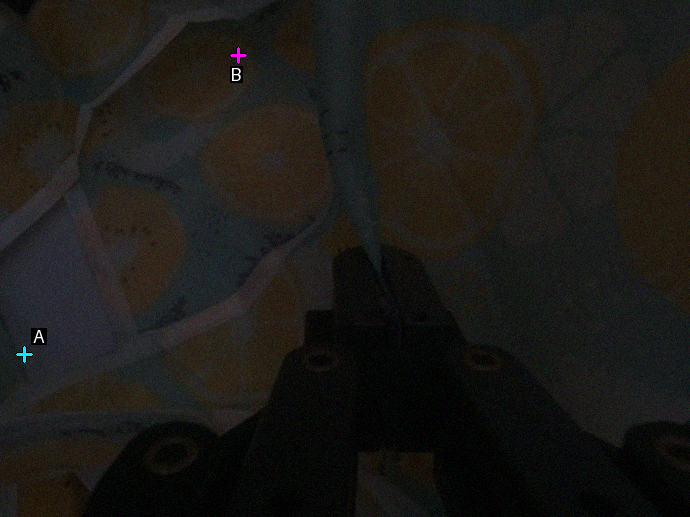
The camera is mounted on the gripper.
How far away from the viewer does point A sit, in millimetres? Maybe 148 mm.
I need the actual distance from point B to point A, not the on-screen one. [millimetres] I'd say 130 mm.
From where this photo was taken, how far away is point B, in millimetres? Roughly 180 mm.
